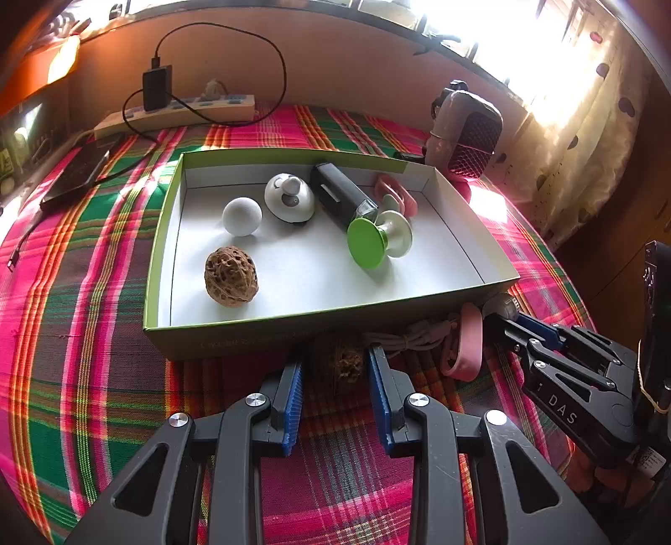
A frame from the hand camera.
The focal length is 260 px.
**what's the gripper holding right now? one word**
Nothing

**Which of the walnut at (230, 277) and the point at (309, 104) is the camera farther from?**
The point at (309, 104).

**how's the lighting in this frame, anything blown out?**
Strong backlight from the window blows out the top right, while the foreground is fairly dark.

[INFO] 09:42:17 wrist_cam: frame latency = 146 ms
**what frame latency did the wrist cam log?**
146 ms

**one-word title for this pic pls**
Tabletop

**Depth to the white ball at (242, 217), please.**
About 0.149 m.

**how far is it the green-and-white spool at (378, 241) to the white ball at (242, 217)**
About 0.084 m.

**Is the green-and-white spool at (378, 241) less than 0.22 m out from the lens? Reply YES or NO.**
YES.

